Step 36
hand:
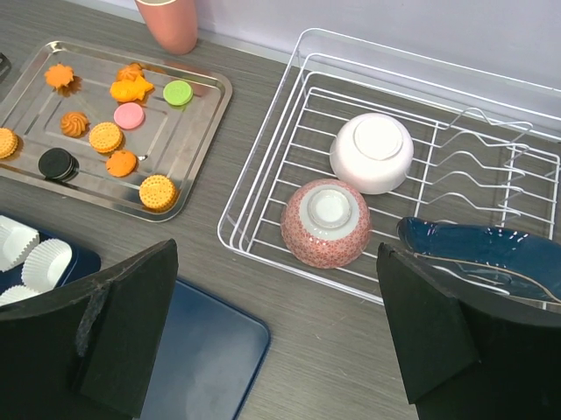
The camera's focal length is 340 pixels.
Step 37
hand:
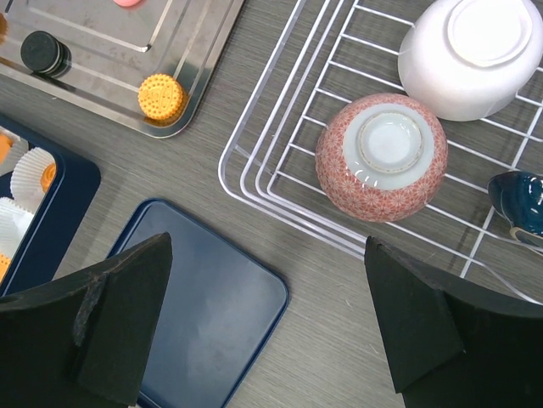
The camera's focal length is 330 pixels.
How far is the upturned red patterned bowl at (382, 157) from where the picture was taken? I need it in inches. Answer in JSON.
{"value_in": 10.0}
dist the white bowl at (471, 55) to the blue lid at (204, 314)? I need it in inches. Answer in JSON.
{"value_in": 12.9}
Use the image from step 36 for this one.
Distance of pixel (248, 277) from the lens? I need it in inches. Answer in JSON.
{"value_in": 17.3}
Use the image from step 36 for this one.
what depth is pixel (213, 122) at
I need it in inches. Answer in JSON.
{"value_in": 20.2}
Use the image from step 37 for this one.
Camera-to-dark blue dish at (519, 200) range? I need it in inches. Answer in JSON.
{"value_in": 8.4}
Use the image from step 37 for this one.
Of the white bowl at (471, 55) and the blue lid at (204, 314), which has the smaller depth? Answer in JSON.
{"value": "white bowl"}
